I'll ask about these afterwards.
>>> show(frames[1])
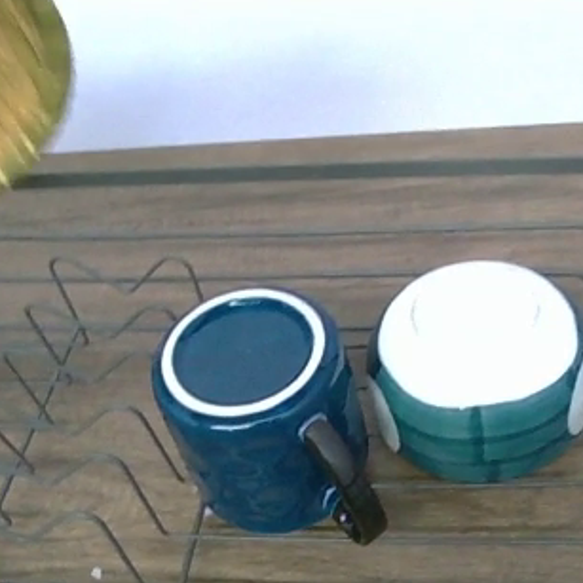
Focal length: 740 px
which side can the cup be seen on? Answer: Right
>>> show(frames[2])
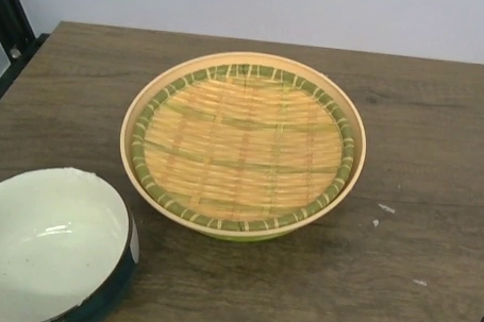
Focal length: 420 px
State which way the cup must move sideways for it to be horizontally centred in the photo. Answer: Right
